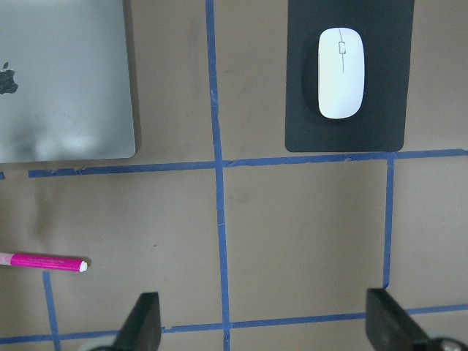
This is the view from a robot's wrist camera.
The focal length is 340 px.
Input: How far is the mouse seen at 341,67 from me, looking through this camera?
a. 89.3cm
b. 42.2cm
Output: b
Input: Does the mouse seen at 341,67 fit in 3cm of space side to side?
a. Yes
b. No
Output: b
